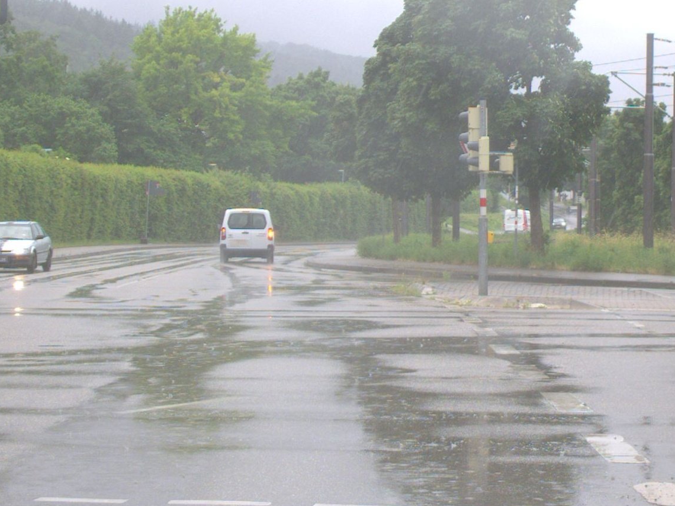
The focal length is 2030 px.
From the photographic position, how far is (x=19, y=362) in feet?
63.9

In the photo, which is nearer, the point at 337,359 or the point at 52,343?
the point at 337,359

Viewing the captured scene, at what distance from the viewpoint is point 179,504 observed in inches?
407

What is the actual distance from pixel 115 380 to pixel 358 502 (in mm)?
7400

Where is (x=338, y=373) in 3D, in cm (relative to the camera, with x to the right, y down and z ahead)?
(1, 109, 1850)

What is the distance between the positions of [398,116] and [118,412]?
49.8 m

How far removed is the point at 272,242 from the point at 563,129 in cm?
1696

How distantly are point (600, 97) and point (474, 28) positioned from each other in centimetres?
381

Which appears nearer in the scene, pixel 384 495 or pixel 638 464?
pixel 384 495

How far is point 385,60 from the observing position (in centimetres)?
6494

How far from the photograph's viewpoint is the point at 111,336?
23.2 m

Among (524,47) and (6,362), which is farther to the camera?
(524,47)

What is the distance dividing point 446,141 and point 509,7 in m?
3.98

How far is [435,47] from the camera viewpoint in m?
53.0

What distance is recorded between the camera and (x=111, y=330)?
24.5 metres

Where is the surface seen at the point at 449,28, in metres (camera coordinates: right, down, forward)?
(2.93, -5.86, 53.23)

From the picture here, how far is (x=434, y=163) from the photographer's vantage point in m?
63.3

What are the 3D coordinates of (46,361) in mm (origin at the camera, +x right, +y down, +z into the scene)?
(-2801, 1042, 19558)

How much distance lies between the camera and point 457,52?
173 feet

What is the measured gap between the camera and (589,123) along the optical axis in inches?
2081

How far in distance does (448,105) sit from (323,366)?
34.6 meters

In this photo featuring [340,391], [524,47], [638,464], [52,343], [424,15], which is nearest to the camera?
[638,464]

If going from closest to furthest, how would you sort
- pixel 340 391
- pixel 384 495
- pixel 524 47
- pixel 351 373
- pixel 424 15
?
pixel 384 495
pixel 340 391
pixel 351 373
pixel 524 47
pixel 424 15
